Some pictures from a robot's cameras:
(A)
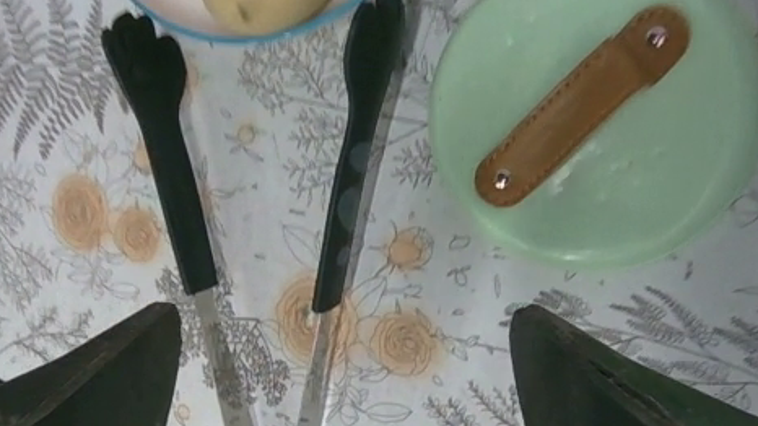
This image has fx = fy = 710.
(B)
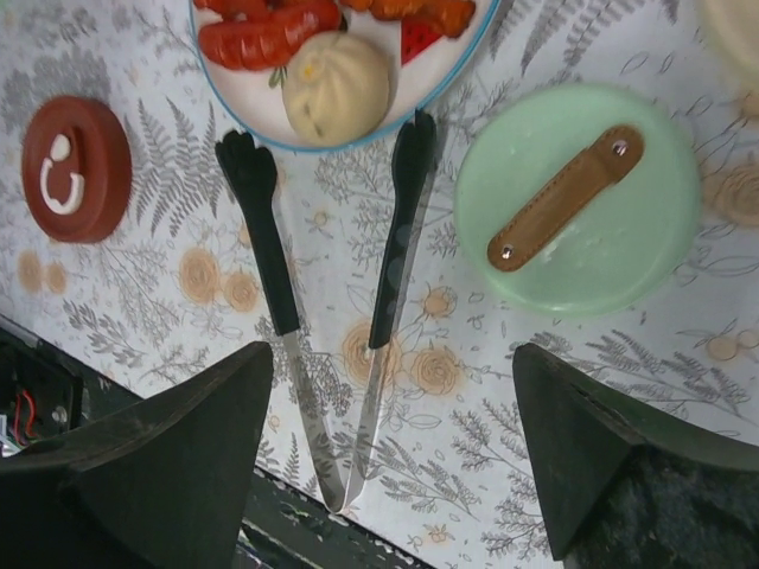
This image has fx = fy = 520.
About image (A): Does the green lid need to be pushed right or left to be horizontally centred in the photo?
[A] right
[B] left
[B] left

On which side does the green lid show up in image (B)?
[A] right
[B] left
[A] right

